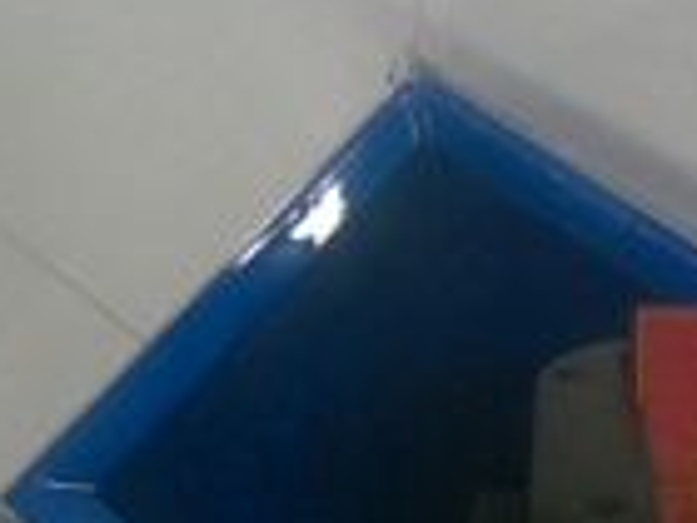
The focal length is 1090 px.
Q1. How far is it from the spot at <331, 246> over to the blue box at <286, 425>? Roughly is fine. Reply in plain English.
A1. The 3D distance between the spot at <331, 246> and the blue box at <286, 425> comes to 27 mm.

Q2. Any idea how far the spot at <42, 391> is from the spot at <355, 266>? Roughly is fine. Reply in plain English.
A2. As the crow flies, the spot at <42, 391> to the spot at <355, 266> is 54 mm.

Q3. Compared with the spot at <161, 236>, is the blue box at <286, 425> farther from the camera? Reply YES or NO.
A3. NO

Q4. closest to cam between the spot at <42, 391> and the spot at <341, 405>? Reply in plain English.
A4. Checking the spot at <42, 391> against the spot at <341, 405>, the one with less depth is the spot at <341, 405>.

